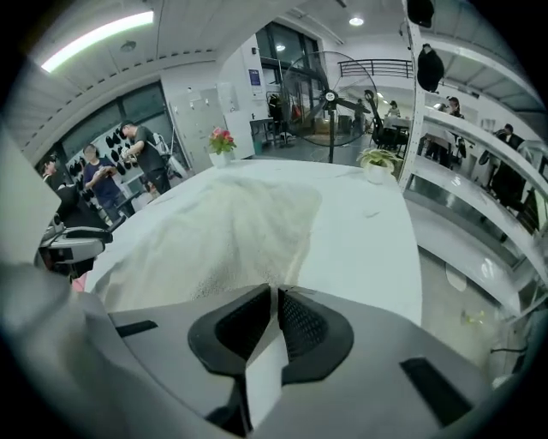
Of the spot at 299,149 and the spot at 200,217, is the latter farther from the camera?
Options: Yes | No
No

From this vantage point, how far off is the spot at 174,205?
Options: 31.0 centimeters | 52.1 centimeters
31.0 centimeters

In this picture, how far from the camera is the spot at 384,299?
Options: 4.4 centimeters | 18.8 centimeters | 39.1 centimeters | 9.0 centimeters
9.0 centimeters

